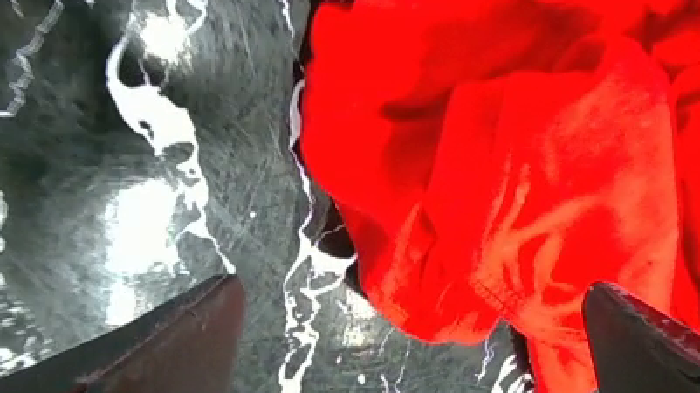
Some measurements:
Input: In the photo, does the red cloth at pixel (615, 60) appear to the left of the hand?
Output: no
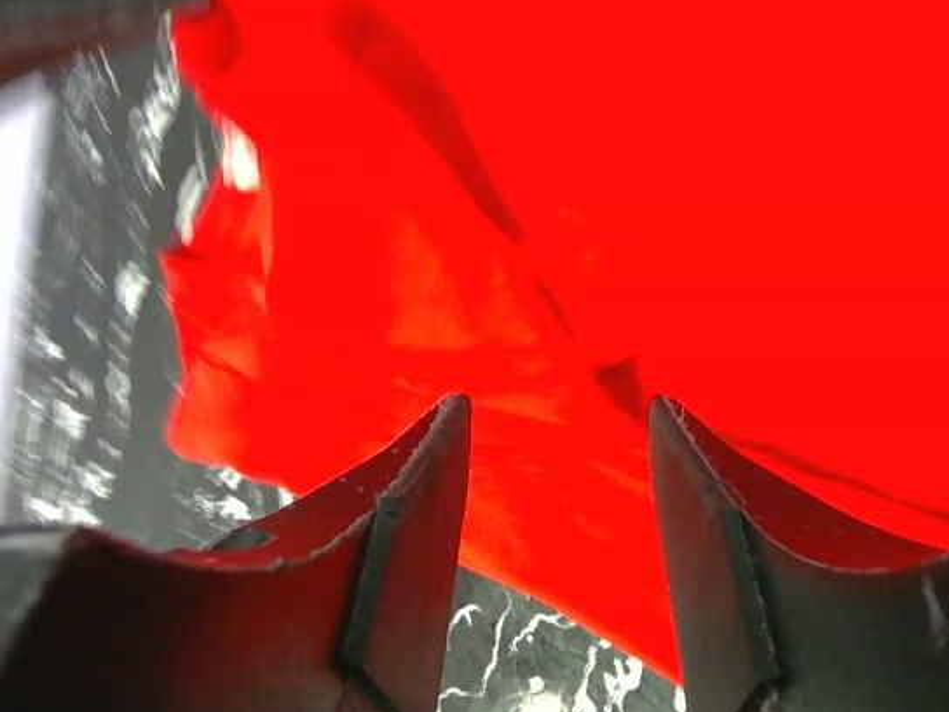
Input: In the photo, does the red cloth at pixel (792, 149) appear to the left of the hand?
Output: no
